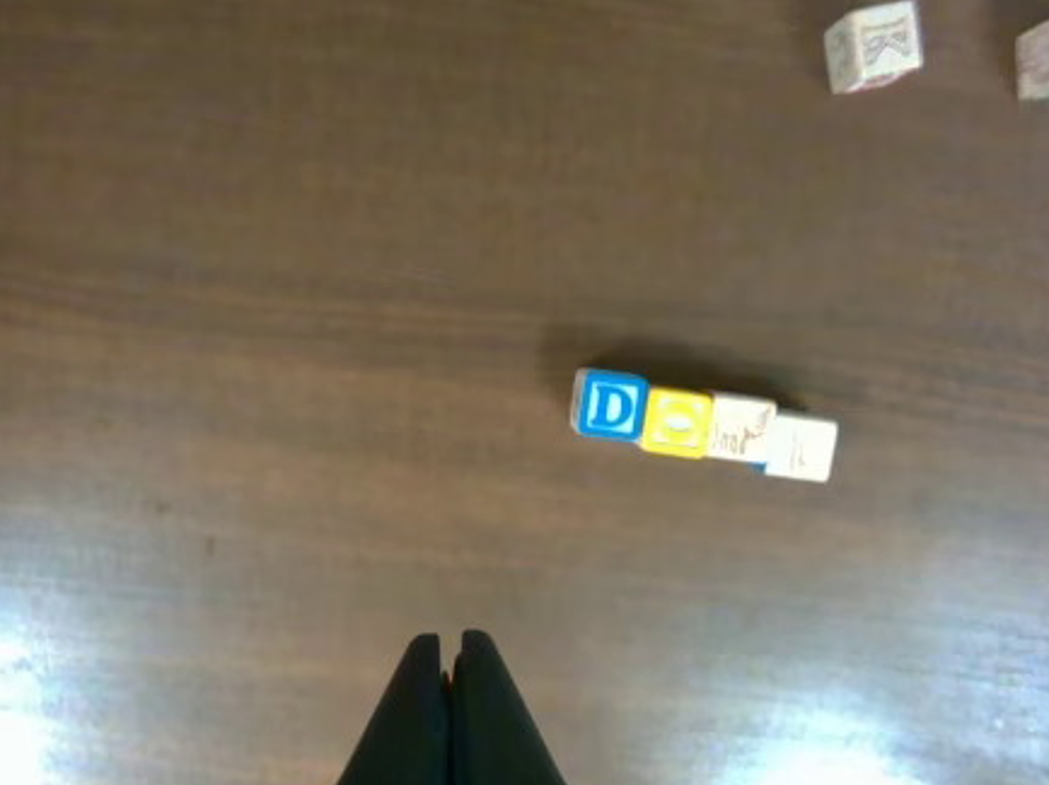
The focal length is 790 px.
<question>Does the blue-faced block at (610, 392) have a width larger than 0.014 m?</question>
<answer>yes</answer>
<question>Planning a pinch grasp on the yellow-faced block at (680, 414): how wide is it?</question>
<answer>The width of the yellow-faced block at (680, 414) is 0.030 m.</answer>
